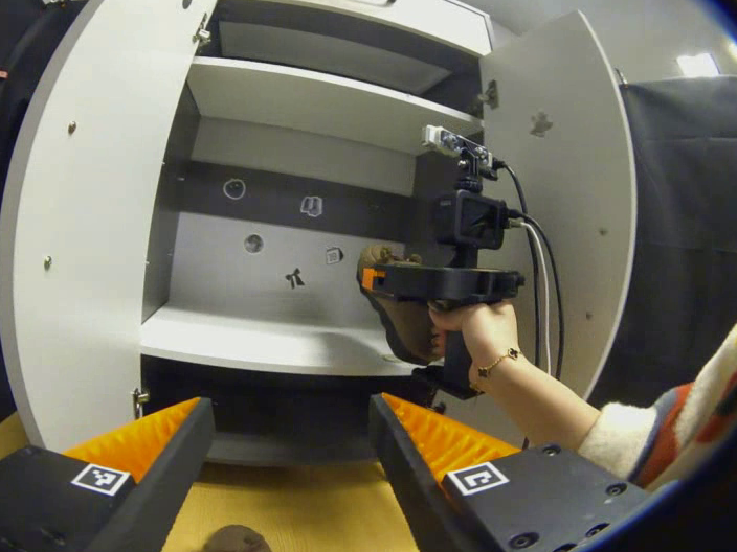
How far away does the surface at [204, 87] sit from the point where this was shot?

41.1 cm or so.

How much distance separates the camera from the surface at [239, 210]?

I'd estimate 61.7 cm.

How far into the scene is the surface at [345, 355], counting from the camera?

I'd estimate 49.3 cm.

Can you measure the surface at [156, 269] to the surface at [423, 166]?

Looks like 58.3 cm.

